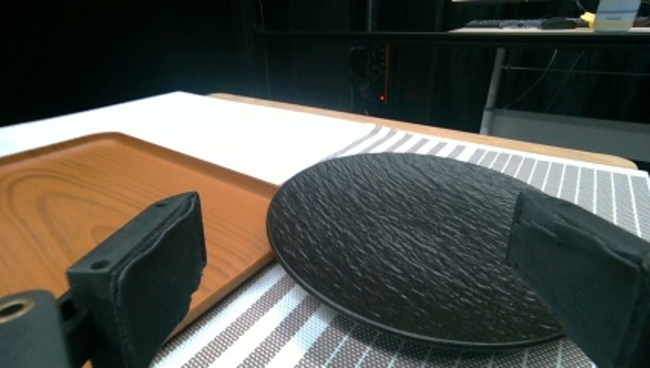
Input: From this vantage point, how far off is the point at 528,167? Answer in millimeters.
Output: About 342 millimeters.
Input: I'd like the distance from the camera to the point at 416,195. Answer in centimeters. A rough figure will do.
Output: Maybe 27 centimeters.
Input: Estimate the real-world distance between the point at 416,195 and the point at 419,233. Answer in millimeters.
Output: It's about 50 millimeters.
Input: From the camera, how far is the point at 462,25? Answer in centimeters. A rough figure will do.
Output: Approximately 143 centimeters.
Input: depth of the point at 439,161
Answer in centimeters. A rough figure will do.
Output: About 30 centimeters.
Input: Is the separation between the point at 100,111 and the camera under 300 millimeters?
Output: no
